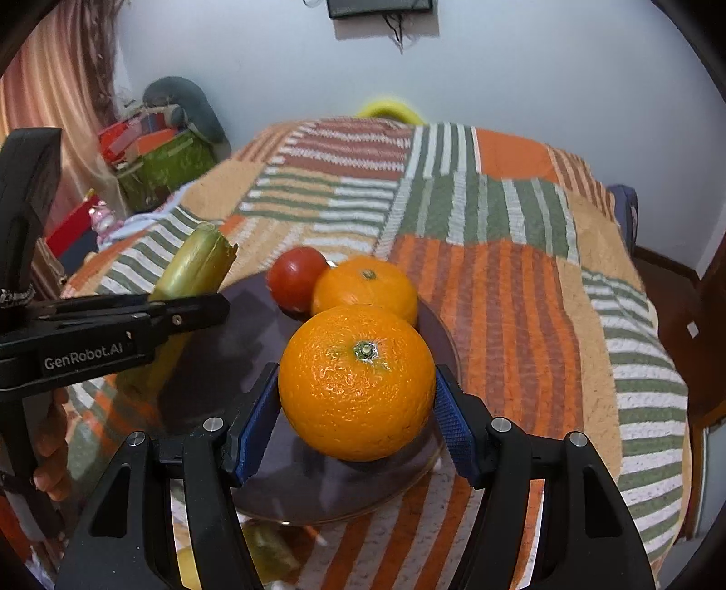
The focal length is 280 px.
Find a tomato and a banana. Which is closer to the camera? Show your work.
Tomato: pixel (297, 277), depth ≈ 18.9 cm
Banana: pixel (195, 268), depth ≈ 14.1 cm
Compare the depths: 14.1 < 18.9
Closer: banana
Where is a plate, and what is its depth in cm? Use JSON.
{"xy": [254, 327], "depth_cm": 19.9}
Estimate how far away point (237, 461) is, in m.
0.061
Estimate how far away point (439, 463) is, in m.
0.127
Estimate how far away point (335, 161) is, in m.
0.373
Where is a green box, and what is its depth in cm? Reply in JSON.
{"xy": [168, 168], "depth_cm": 105.3}
